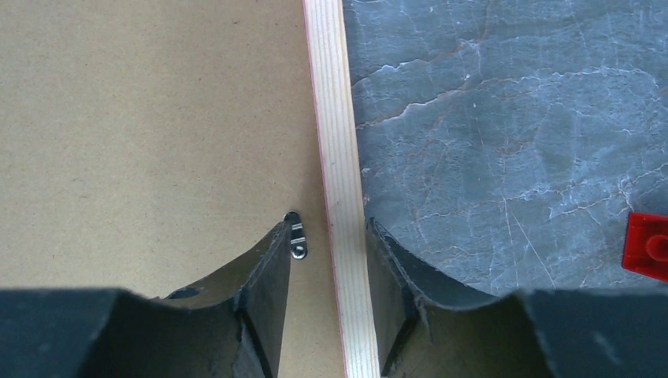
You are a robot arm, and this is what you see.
Tell me how far into the scene the point at x=537, y=268 sits, measured from the camera. A rough figure will do. Spell it out.
Answer:
Eighteen centimetres
Guess how far the rail at x=335, y=142 is from the lens. A rough figure will do. Spell it out.
Answer:
Sixteen centimetres
Could you estimate how far the red block at x=647, y=246 is from the camera? A rough figure will do. Spell it out.
Answer:
Eighteen centimetres
Depth to the point at x=132, y=53, please. A rough figure will do. Spell it out.
Answer:
Fourteen centimetres
What's the z-distance of the point at x=391, y=196 from the camera? A rough figure will do. Spell it out.
Answer:
Seventeen centimetres
